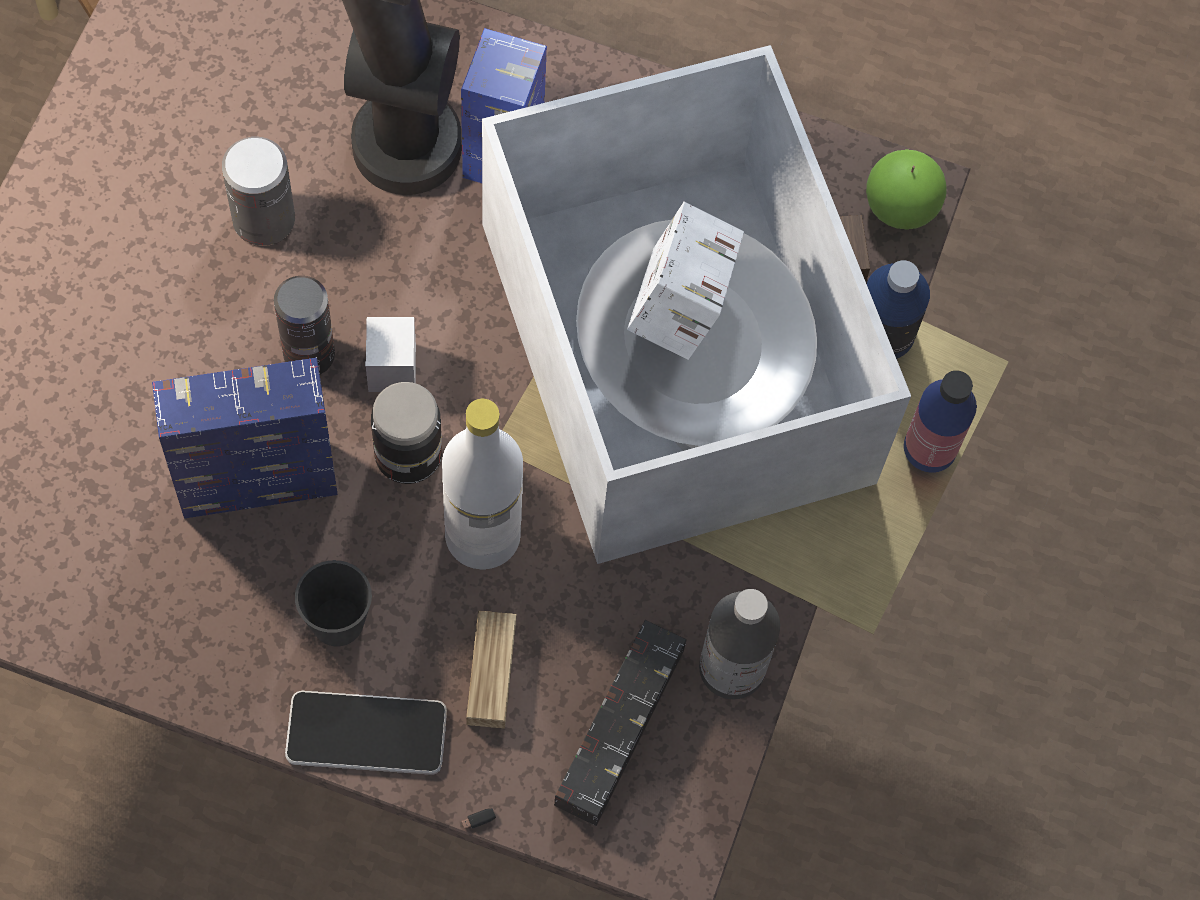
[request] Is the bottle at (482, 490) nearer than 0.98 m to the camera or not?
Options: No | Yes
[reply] No
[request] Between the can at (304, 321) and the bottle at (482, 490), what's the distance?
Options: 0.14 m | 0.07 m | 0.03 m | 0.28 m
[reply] 0.28 m
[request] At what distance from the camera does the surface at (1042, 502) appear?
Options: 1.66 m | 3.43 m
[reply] 3.43 m
